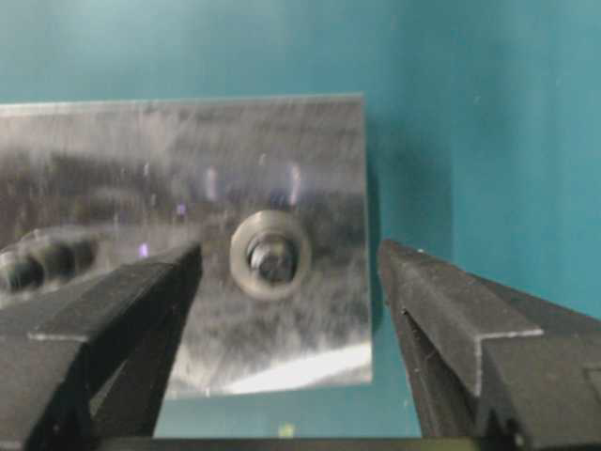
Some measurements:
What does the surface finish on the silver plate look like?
Shiny, with mottled streaks and small bright reflections
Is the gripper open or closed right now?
It's open, with a clear gap between the two fingers.
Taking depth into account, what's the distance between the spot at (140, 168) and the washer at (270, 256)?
About 67 millimeters.
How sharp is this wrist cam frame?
It's fairly soft and low-res, with blurry detail throughout.
